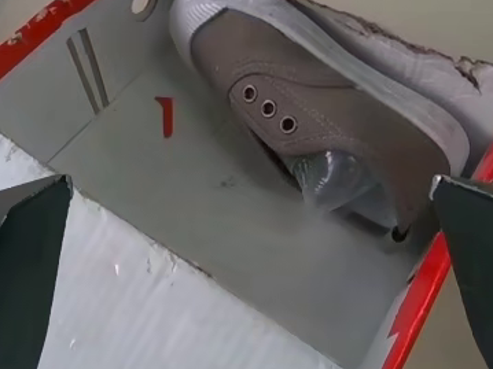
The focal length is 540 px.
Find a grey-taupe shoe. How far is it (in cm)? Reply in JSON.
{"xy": [363, 141], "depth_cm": 22.6}
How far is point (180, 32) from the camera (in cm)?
27.0
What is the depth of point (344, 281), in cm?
25.4
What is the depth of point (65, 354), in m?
0.173
